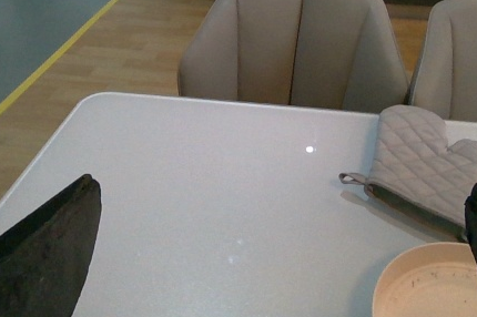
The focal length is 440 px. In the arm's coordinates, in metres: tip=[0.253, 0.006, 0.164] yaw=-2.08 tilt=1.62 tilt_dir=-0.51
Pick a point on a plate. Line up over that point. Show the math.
Plate: at (406, 299)
Spot straight below the gripper: below the image
Offset right in the image ≈ 0.174 m
Offset up in the image ≈ 0.229 m
Image right, in the arm's axes = (cos(yaw), sin(yaw)) = (cos(-2.08), sin(-2.08)) = (-0.487, -0.873)
Image up, in the arm's axes = (-sin(yaw), cos(yaw)) = (0.873, -0.487)
Move = offset right × image right + offset up × image up = 0.174 × (-0.487, -0.873) + 0.229 × (0.873, -0.487) = (0.115, -0.263) m
Target = tip + move = (0.253, 0.006) + (0.115, -0.263) = (0.368, -0.257) m
Distance to move = √(0.115² + (-0.263)²) = 0.287 m
Lined up before the move (within 0.02 m)? 0.287 ≥ 0.02, so no
